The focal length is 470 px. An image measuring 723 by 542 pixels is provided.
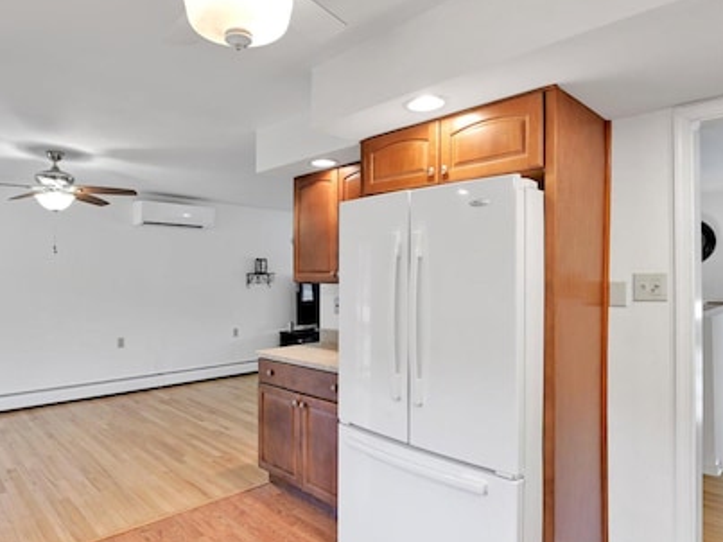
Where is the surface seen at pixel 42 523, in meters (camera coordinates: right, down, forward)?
(-1.82, 1.44, 2.42)

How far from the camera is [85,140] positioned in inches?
131

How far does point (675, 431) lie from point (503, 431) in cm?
88

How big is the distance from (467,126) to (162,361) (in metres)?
4.98

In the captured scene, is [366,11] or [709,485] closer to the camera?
[366,11]

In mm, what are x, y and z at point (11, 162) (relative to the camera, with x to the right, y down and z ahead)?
(-3025, -936, 3744)

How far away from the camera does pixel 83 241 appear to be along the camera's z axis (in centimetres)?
499

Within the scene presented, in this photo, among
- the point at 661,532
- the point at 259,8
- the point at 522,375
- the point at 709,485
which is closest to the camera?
the point at 259,8

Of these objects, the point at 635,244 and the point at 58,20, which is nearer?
the point at 58,20

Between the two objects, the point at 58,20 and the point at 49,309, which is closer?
the point at 58,20

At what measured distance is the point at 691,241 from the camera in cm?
214

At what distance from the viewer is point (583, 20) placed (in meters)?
1.50

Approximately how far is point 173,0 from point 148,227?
14.1 feet

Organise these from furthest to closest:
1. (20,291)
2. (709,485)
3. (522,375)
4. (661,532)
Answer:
(20,291) > (709,485) > (661,532) > (522,375)

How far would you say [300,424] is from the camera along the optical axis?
2.83 metres

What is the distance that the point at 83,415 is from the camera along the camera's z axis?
444 centimetres

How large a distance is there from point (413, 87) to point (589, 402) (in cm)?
152

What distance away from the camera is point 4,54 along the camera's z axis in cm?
203

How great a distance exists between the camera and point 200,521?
2.56 m

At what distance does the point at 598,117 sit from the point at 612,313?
86 centimetres

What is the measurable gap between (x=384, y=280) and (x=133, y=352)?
4486mm

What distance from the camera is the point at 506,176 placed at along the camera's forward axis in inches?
69.3

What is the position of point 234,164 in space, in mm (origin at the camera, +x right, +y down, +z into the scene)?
(-1170, -954, 4165)
